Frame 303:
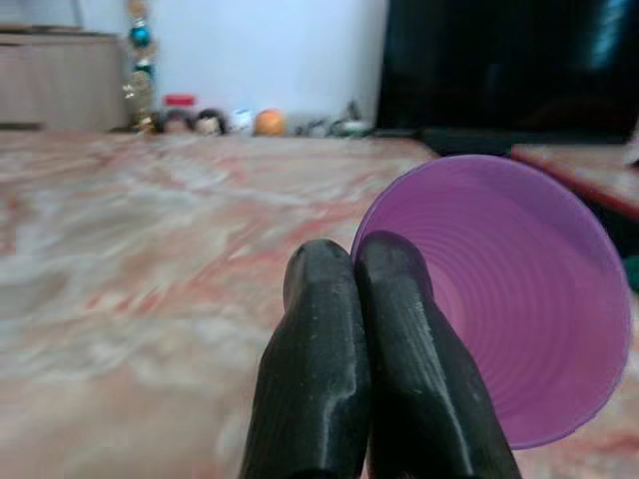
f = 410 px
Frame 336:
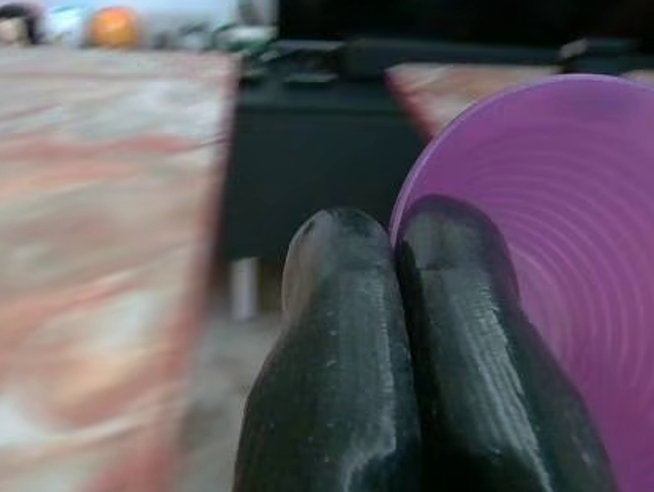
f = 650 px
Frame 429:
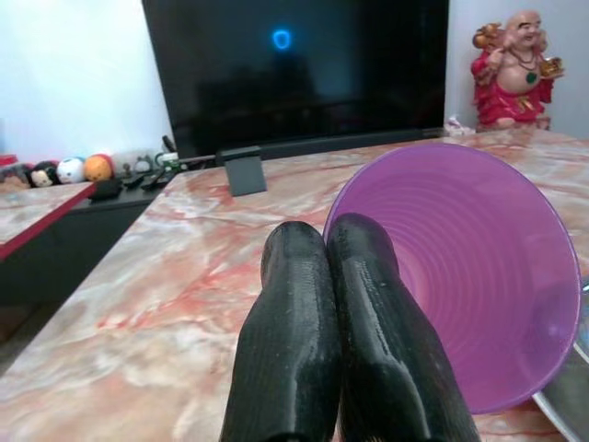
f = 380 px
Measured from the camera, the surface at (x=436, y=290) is fifteen centimetres away.
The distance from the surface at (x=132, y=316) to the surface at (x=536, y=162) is sixty-five centimetres.
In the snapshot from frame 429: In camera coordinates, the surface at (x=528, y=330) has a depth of twelve centimetres.
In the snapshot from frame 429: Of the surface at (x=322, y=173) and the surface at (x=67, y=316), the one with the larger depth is the surface at (x=322, y=173).
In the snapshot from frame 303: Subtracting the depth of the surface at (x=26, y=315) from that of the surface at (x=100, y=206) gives eighteen centimetres.
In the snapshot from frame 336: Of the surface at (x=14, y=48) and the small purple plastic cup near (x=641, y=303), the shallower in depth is the small purple plastic cup near (x=641, y=303).
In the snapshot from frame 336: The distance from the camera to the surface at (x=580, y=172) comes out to thirteen centimetres.
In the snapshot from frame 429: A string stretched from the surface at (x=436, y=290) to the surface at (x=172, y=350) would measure twenty-four centimetres.
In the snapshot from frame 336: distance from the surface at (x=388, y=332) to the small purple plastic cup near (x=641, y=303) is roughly nine centimetres
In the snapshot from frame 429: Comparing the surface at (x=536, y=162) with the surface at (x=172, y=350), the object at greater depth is the surface at (x=536, y=162).
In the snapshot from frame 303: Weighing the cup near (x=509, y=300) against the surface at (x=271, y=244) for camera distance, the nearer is the cup near (x=509, y=300).
